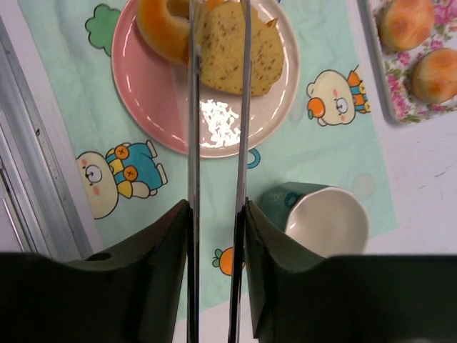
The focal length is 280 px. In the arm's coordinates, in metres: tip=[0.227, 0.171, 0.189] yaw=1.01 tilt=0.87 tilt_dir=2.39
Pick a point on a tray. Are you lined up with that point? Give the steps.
Tray: pixel (393, 67)
Where the gripper would land, going straight down: (188, 183)
Offset right in the image: about 0.266 m
Offset up in the image: about 0.153 m
Image right, in the arm's axes = (cos(yaw), sin(yaw)) = (cos(1.01), sin(1.01)) = (0.532, 0.847)
Image up, in the arm's axes = (-sin(yaw), cos(yaw)) = (-0.847, 0.532)
Move = offset right * image right + offset up * image up = 0.266 * (0.532, 0.847) + 0.153 * (-0.847, 0.532) = (0.012, 0.307) m
Goal = tip + move = (0.227, 0.171) + (0.012, 0.307) = (0.239, 0.478) m
Length of the move = sqrt(0.012^2 + 0.307^2) = 0.307 m
Lined up (within 0.02 m)? 0.307 >= 0.02, so no
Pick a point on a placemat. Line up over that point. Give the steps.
Placemat: pixel (327, 148)
Where the gripper would land, going straight down: (188, 183)
Offset right in the image: about 0.175 m
Offset up in the image: about 0.044 m
Image right, in the arm's axes = (cos(yaw), sin(yaw)) = (cos(1.01), sin(1.01)) = (0.532, 0.847)
Image up, in the arm's axes = (-sin(yaw), cos(yaw)) = (-0.847, 0.532)
Move = offset right * image right + offset up * image up = 0.175 * (0.532, 0.847) + 0.044 * (-0.847, 0.532) = (0.056, 0.172) m
Goal = tip + move = (0.227, 0.171) + (0.056, 0.172) = (0.283, 0.343) m
Length of the move = sqrt(0.056^2 + 0.172^2) = 0.181 m
Already lined up (within 0.02 m)? 0.181 >= 0.02, so no
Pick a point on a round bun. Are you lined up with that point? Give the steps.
Round bun: pixel (407, 21)
Where the gripper would land, going straight down: (188, 183)
Offset right in the image: about 0.250 m
Offset up in the image: about 0.192 m
Image right, in the arm's axes = (cos(yaw), sin(yaw)) = (cos(1.01), sin(1.01)) = (0.532, 0.847)
Image up, in the arm's axes = (-sin(yaw), cos(yaw)) = (-0.847, 0.532)
Move = offset right * image right + offset up * image up = 0.250 * (0.532, 0.847) + 0.192 * (-0.847, 0.532) = (-0.030, 0.314) m
Goal = tip + move = (0.227, 0.171) + (-0.030, 0.314) = (0.197, 0.485) m
Length of the move = sqrt((-0.030)^2 + 0.314^2) = 0.315 m
Lined up (within 0.02 m)? 0.315 >= 0.02, so no
